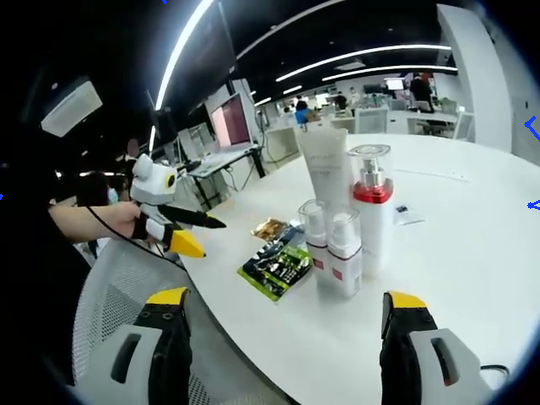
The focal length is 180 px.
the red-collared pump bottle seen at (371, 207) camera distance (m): 0.16
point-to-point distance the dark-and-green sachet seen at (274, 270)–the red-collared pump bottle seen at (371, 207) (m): 0.18
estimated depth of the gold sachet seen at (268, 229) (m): 0.39
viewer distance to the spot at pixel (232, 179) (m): 1.04
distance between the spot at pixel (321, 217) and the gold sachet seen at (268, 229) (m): 0.23
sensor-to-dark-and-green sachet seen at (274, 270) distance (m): 0.27
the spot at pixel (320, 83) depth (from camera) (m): 4.11
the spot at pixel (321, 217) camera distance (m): 0.17
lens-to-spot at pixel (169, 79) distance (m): 2.02
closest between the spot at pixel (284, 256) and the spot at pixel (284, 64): spot at pixel (284, 256)
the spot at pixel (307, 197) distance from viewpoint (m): 0.46
